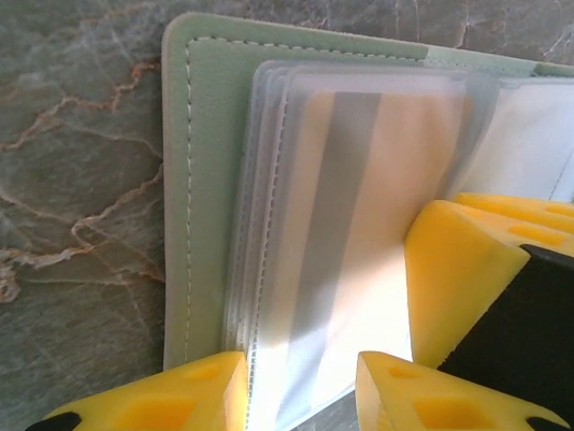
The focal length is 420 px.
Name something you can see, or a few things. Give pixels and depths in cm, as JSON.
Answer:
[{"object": "tan-orange credit card", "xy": [387, 191], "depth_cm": 9.6}]

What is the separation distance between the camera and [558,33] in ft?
0.393

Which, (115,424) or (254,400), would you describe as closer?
(115,424)

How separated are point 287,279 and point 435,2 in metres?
0.068

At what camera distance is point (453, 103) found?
9.5 cm

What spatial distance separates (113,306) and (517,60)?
4.64 inches

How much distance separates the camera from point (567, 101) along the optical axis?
129 mm

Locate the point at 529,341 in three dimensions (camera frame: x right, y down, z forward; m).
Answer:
(0.041, 0.021, 0.071)

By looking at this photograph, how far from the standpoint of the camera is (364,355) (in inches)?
3.39

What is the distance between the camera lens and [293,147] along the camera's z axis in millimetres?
75

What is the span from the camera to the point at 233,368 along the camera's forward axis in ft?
0.266

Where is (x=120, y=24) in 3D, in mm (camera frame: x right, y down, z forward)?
(-24, -28, 61)

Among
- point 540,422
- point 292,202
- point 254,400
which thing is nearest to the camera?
point 540,422

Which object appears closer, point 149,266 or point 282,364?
point 149,266

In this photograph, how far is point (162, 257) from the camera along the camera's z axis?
8.2cm

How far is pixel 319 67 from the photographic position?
0.075 metres

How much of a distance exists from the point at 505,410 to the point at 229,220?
57mm

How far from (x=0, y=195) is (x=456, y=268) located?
0.081 m
